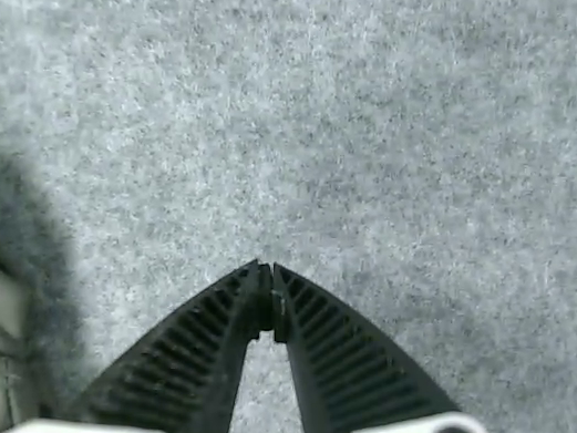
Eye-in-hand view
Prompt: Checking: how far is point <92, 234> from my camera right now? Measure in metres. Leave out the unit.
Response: 0.151

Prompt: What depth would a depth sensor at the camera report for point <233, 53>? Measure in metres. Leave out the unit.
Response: 0.147

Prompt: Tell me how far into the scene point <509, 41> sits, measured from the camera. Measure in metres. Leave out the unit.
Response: 0.149

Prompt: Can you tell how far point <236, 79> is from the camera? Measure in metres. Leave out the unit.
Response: 0.148

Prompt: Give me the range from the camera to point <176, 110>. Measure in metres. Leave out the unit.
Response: 0.148

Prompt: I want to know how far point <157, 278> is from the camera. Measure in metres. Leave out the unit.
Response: 0.154

